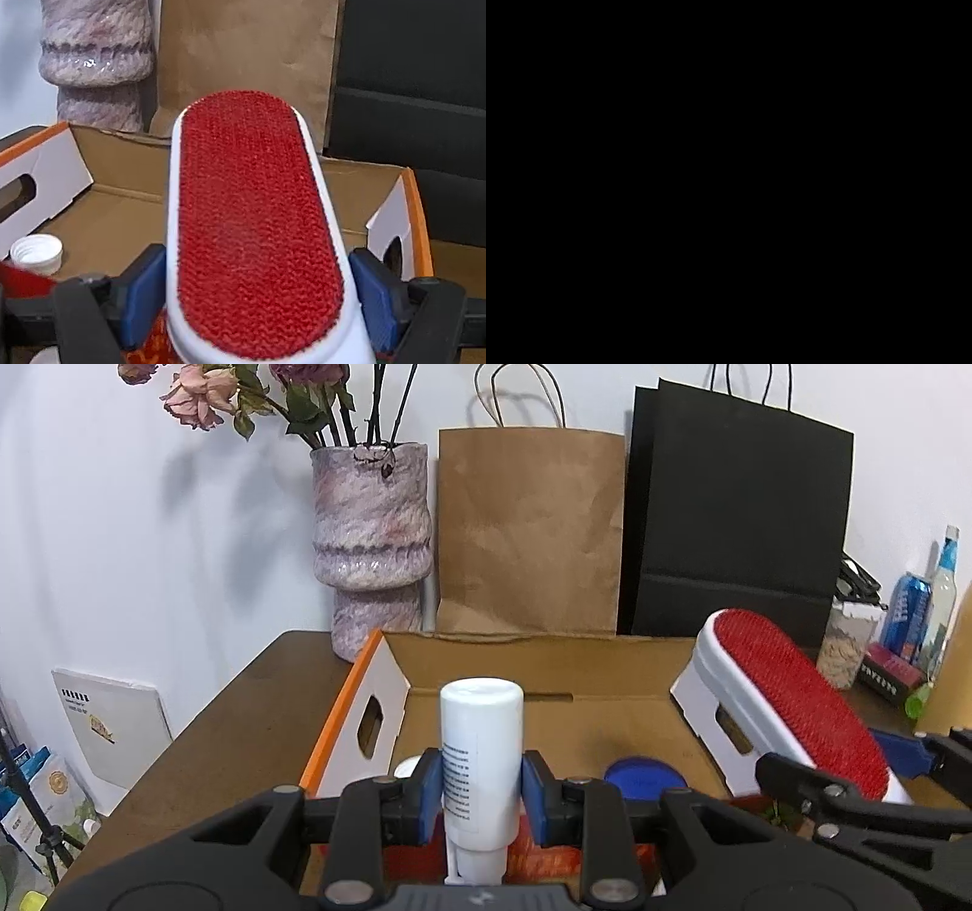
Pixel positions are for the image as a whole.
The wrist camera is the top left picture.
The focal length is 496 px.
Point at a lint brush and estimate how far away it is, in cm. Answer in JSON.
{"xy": [252, 232], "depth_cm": 13.3}
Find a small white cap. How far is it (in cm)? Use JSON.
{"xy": [36, 253], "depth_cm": 33.7}
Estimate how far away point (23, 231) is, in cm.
37.2
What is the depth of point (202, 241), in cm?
13.0
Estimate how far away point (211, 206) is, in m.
0.141
